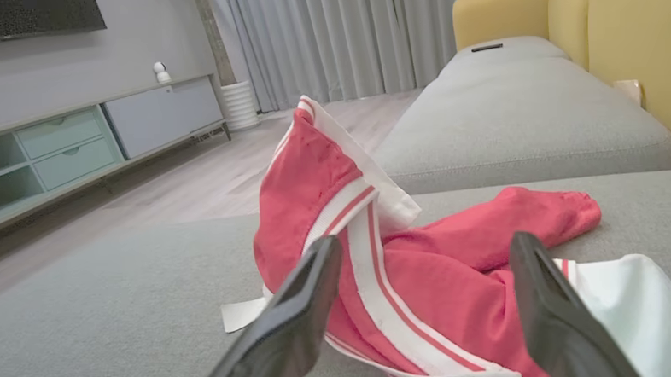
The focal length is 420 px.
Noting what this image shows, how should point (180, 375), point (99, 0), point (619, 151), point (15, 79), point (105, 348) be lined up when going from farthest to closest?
1. point (99, 0)
2. point (15, 79)
3. point (619, 151)
4. point (105, 348)
5. point (180, 375)

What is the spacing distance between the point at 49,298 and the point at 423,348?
44.3cm

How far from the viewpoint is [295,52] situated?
4.261 meters

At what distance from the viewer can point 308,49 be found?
4209mm

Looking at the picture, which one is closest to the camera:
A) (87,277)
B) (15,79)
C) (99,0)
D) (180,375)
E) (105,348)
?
(180,375)

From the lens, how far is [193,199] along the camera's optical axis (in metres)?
2.187

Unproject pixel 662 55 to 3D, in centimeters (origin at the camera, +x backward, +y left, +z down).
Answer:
(-71.4, -62.3, -26.1)

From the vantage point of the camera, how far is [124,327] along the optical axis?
0.386m

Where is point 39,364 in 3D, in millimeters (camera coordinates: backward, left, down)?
(-372, 235, 142)

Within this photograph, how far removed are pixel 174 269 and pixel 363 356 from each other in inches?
11.67

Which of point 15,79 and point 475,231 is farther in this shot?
point 15,79

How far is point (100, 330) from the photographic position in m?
0.392

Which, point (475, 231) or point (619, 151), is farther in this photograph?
point (619, 151)

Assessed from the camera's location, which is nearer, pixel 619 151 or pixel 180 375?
pixel 180 375

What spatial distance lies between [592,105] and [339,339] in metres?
0.759

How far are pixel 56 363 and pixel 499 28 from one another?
2950 millimetres

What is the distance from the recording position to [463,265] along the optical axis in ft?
0.801

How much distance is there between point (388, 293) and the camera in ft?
0.830

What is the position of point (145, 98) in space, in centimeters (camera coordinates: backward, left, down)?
(-276.9, 110.0, -52.7)

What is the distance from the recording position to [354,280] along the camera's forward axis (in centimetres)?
25.3

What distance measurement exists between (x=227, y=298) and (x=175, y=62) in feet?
11.670

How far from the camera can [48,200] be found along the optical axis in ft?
7.247

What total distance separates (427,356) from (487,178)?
49.9 centimetres
